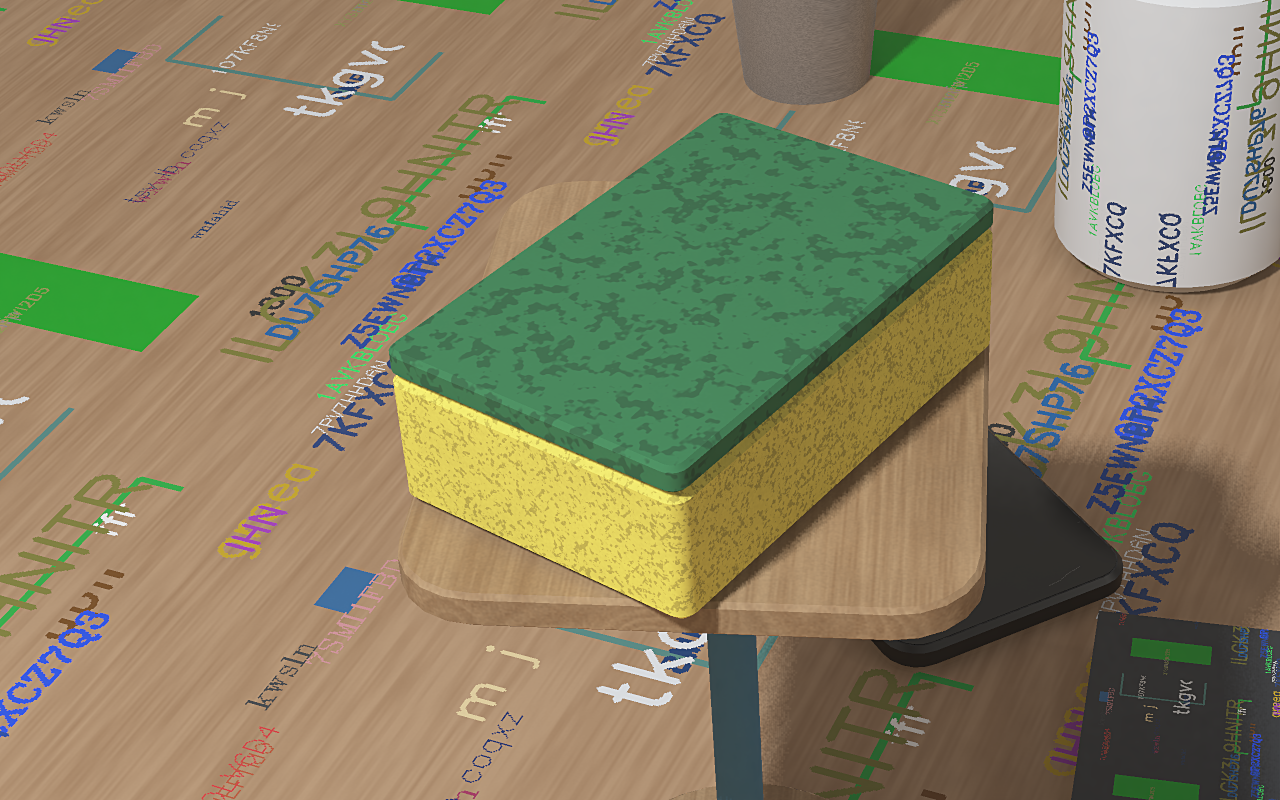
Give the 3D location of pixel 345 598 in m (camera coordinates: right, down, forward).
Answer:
(-0.087, 0.058, 0.722)

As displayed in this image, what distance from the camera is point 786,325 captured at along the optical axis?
46.2 centimetres

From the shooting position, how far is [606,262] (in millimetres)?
484

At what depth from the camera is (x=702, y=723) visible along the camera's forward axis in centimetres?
67.0

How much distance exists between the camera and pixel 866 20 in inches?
36.66

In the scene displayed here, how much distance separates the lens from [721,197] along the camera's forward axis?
0.501 m

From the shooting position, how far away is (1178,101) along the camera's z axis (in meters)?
0.776

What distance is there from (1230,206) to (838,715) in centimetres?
24.1

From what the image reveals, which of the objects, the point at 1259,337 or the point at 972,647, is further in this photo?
the point at 1259,337

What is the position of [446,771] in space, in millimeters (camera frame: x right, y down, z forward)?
(-52, 100, 661)

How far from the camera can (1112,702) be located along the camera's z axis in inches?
25.49

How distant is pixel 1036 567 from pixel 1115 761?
8.5 centimetres

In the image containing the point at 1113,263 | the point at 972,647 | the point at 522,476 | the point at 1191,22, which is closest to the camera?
the point at 522,476

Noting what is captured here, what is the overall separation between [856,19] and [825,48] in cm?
1.6

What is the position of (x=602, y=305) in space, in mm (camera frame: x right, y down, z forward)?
(-7, -18, 472)

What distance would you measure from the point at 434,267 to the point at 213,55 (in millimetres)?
198

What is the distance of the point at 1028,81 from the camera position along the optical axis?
0.947 metres

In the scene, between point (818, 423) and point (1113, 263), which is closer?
point (818, 423)

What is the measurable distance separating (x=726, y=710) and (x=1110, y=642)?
14.7 cm

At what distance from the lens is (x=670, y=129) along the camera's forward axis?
3.064 feet

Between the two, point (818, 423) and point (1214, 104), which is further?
point (1214, 104)

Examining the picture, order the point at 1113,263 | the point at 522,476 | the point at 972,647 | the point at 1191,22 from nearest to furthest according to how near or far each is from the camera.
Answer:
the point at 522,476 → the point at 972,647 → the point at 1191,22 → the point at 1113,263
